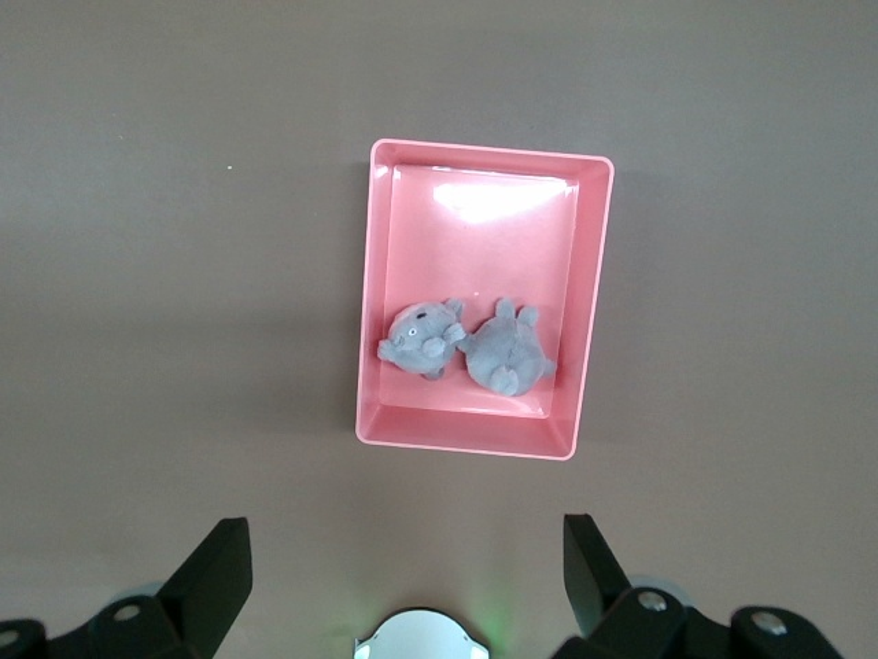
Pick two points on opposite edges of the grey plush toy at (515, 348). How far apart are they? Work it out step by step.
Actual size ≈ 9.0 cm
Endpoints: (481, 385), (534, 328)
Size in pixels = √((534 - 481)² + (385 - 328)²) = 78 px
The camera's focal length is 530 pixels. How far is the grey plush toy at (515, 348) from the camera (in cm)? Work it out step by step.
Depth = focal length × actual size / size in pixels = 530 × 9.0 / 78 = 61.2 cm
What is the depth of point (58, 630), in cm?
77.2
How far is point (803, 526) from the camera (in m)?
0.694
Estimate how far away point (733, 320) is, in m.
0.642
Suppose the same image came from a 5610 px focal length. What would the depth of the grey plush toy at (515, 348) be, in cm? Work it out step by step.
Depth = focal length × actual size / size in pixels = 5610 × 9.0 / 78 = 647.3 cm
